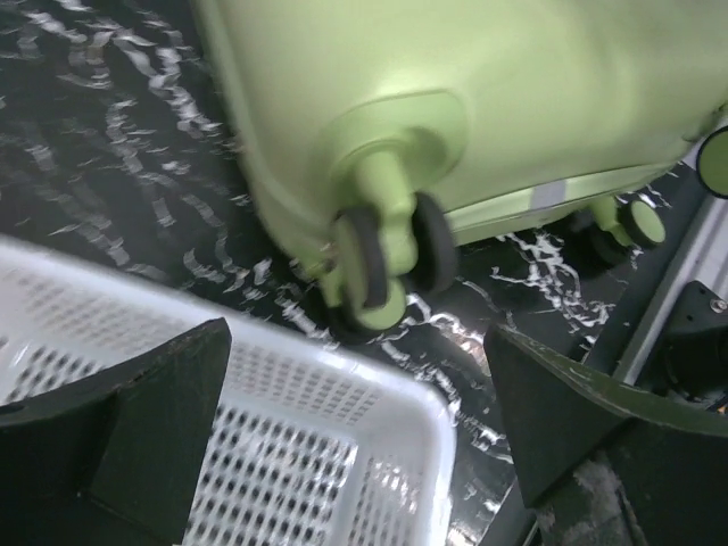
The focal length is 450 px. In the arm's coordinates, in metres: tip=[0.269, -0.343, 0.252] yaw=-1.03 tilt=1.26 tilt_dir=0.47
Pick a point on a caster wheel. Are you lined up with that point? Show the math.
Caster wheel: pixel (433, 273)
Going straight down, the gripper lands at: (310, 397)
Gap right in the image ≈ 0.047 m
Gap up in the image ≈ 0.047 m
Image right, in the arm's axes = (cos(yaw), sin(yaw)) = (cos(-1.03), sin(-1.03)) = (0.515, -0.857)
Image up, in the arm's axes = (-sin(yaw), cos(yaw)) = (0.857, 0.515)
Move = gap right · image right + gap up · image up = 0.047 · (0.515, -0.857) + 0.047 · (0.857, 0.515) = (0.064, -0.016) m
Target = tip + move = (0.269, -0.343) + (0.064, -0.016) = (0.333, -0.359) m
Distance to move = √(0.064² + (-0.016)²) = 0.066 m
Lined up (within 0.02 m)? 0.066 ≥ 0.02, so no
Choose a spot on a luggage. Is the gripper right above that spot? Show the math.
Luggage: pixel (413, 130)
Going straight down, the gripper lands at: (310, 397)
Gap right in the image ≈ 0.028 m
Gap up in the image ≈ 0.107 m
Image right, in the arm's axes = (cos(yaw), sin(yaw)) = (cos(-1.03), sin(-1.03)) = (0.515, -0.857)
Image up, in the arm's axes = (-sin(yaw), cos(yaw)) = (0.857, 0.515)
Move = gap right · image right + gap up · image up = 0.028 · (0.515, -0.857) + 0.107 · (0.857, 0.515) = (0.106, 0.031) m
Target = tip + move = (0.269, -0.343) + (0.106, 0.031) = (0.375, -0.312) m
Distance to move = √(0.106² + 0.031²) = 0.110 m
Lined up (within 0.02 m)? 0.110 ≥ 0.02, so no
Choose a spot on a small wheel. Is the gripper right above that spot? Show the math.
Small wheel: pixel (638, 216)
Going straight down, the gripper lands at: (310, 397)
Gap right in the image ≈ 0.311 m
Gap up in the image ≈ 0.180 m
Image right, in the arm's axes = (cos(yaw), sin(yaw)) = (cos(-1.03), sin(-1.03)) = (0.515, -0.857)
Image up, in the arm's axes = (-sin(yaw), cos(yaw)) = (0.857, 0.515)
Move = gap right · image right + gap up · image up = 0.311 · (0.515, -0.857) + 0.180 · (0.857, 0.515) = (0.314, -0.174) m
Target = tip + move = (0.269, -0.343) + (0.314, -0.174) = (0.583, -0.517) m
Distance to move = √(0.314² + (-0.174)²) = 0.359 m
Lined up (within 0.02 m)? 0.359 ≥ 0.02, so no
